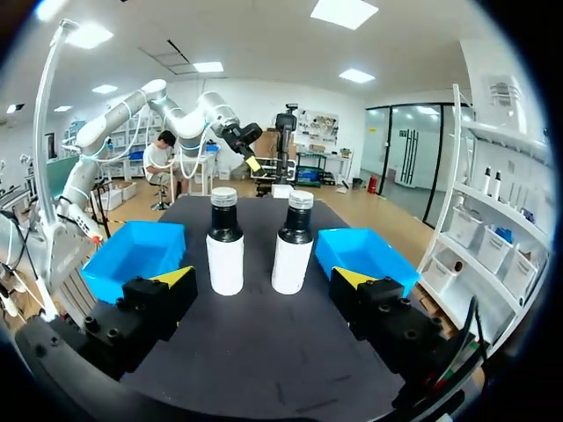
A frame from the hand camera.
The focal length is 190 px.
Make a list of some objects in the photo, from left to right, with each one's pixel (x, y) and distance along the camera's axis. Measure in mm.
white plastic bin: [128, 192], 2575 mm
blue plastic bin: [143, 249], 388 mm
black stool: [161, 205], 2435 mm
white plastic bin: [223, 174], 4185 mm
black and white bottle: [225, 236], 273 mm
brown cardboard box: [266, 146], 4020 mm
black and white bottle: [295, 239], 292 mm
blue plastic bin: [361, 251], 474 mm

